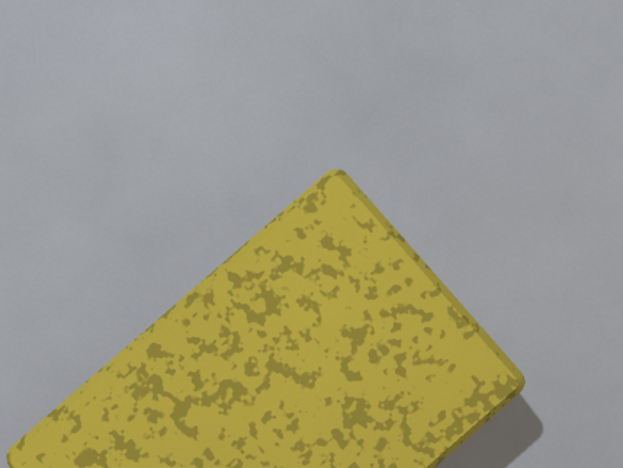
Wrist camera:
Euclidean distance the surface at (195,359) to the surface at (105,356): 4.7 cm
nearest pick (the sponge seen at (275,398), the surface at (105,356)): the sponge seen at (275,398)
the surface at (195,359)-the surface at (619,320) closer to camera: the surface at (195,359)
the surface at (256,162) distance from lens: 18.6 cm
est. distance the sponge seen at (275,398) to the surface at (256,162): 6.9 cm
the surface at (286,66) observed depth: 18.7 cm
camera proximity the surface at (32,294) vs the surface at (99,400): the surface at (99,400)
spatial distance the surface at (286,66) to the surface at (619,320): 11.8 cm
